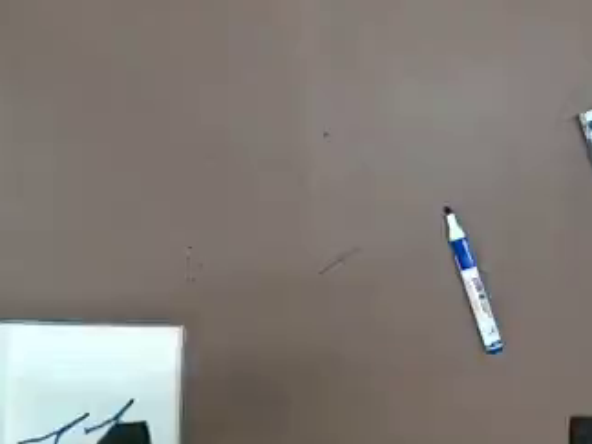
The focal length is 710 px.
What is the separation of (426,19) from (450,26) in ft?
0.074

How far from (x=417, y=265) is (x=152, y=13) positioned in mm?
326

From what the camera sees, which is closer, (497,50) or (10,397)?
(497,50)

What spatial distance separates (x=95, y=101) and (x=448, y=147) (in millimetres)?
315

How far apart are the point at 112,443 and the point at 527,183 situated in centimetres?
54.4

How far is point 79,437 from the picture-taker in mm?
654

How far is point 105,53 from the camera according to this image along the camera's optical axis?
0.647 m

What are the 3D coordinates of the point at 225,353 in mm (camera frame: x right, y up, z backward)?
(-59, -115, -648)

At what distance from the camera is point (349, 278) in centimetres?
63.6

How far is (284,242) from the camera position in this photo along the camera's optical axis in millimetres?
640

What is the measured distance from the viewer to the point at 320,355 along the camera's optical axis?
64.1 cm

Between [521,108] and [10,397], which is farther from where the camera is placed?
[10,397]

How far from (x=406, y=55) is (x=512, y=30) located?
101mm

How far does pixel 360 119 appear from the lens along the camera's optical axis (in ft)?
2.069

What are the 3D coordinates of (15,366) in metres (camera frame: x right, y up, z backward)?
(-0.236, -0.122, -0.656)

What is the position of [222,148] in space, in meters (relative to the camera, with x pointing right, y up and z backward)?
(-0.064, 0.066, -0.642)

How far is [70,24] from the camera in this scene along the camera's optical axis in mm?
649

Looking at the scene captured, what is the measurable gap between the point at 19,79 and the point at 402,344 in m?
0.411

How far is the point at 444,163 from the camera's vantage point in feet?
2.052

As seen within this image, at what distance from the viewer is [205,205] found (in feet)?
2.116

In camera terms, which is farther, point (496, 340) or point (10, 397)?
point (10, 397)
